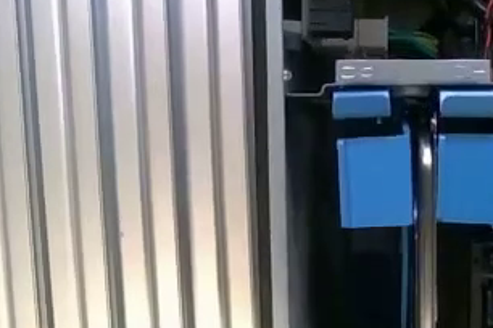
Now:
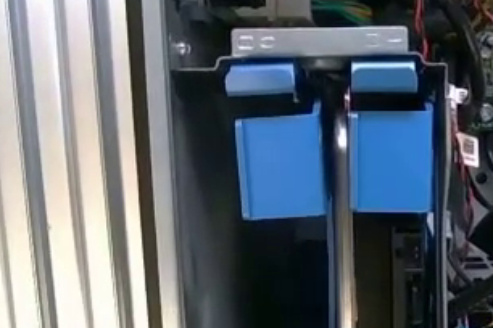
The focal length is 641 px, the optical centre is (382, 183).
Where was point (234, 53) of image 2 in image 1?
[337, 81]
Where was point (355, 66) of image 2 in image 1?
[443, 94]
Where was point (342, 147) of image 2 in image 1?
[426, 164]
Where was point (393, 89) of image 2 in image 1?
[478, 114]
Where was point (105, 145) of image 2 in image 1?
[177, 159]
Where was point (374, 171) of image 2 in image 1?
[457, 186]
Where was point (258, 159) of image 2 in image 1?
[356, 175]
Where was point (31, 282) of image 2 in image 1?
[104, 285]
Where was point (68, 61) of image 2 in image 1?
[146, 81]
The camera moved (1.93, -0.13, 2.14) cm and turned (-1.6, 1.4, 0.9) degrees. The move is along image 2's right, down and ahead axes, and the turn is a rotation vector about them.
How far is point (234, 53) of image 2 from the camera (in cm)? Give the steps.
Same point in image 1: (337, 81)
Lens distortion: small
Corrected for the turn = (337, 81) rotated by (1.6, -1.4, -0.9) degrees = (319, 63)
Shift in x = 319 − 234 = 85 px
Pixels from centre = 319 − 382 = -63 px
Depth = (focal length × move right − pixels from centre × move ahead) / shift = (641 × 1.93 − (-63) × 2.14) / 85 = (1237.13 − (-134.82)) / 85 = 1371.95 / 85 = 16.1 cm
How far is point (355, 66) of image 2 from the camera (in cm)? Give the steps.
Same point in image 1: (443, 94)
Lens distortion: small
Corrected for the turn = (443, 94) rotated by (1.6, -1.4, -0.9) degrees = (426, 75)
Shift in x = 426 − 355 = 71 px
Pixels from centre = 426 − 382 = 44 px
Depth = (focal length × move right − pixels from centre × move ahead) / shift = (641 × 1.93 − 44 × 2.14) / 71 = (1237.13 − 94.16) / 71 = 1142.97 / 71 = 16.1 cm
